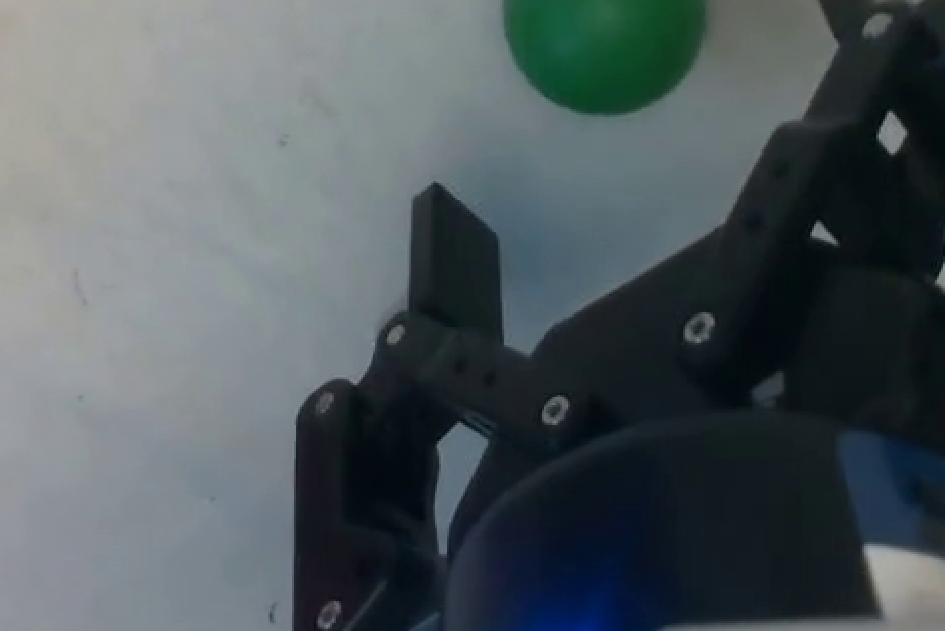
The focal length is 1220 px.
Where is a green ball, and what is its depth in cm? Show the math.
Position in the image: (605, 9)
Edge pixels: (502, 9), (706, 9)
Span in the image = 706 - 502 = 204 px
Actual span ≈ 4.3 cm
Distance from the camera = focal length * actual span / span in the image = 1220 * 4.3 / 204 = 25.7 cm
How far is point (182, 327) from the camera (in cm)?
36.2
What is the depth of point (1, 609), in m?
0.463
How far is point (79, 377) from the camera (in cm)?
37.6
